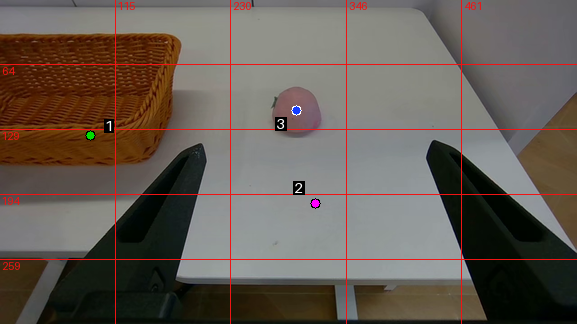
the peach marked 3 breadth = 7 centimetres
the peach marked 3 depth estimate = 39 centimetres
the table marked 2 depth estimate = 34 centimetres
